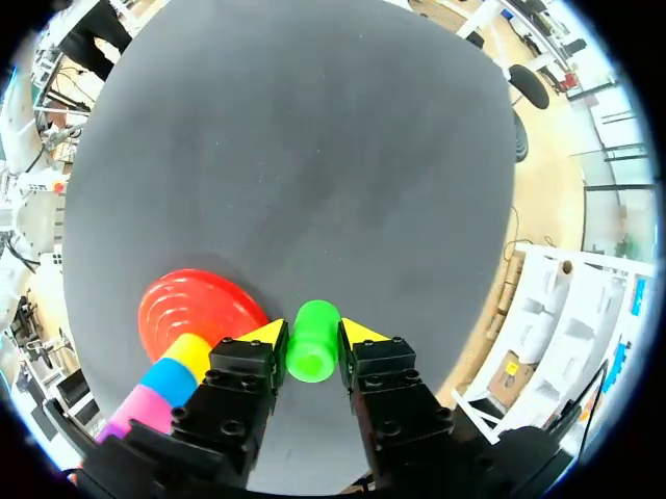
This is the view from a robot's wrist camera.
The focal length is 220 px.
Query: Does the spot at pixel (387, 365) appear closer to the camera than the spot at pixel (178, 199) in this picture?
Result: Yes.
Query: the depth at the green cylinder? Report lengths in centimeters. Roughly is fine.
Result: 8
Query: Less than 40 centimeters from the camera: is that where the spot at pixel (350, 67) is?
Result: Yes.
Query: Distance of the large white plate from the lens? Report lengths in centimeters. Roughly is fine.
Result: No large white plate in this image.
